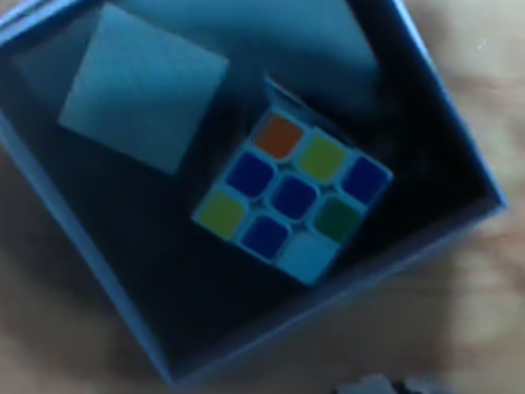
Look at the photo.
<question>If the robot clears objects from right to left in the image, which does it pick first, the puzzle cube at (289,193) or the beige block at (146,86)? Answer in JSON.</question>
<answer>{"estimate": "the puzzle cube"}</answer>
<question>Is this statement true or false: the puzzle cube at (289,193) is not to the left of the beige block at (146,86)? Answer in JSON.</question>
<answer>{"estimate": "true"}</answer>
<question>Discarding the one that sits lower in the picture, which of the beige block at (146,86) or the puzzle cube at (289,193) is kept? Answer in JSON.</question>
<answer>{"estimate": "the beige block"}</answer>
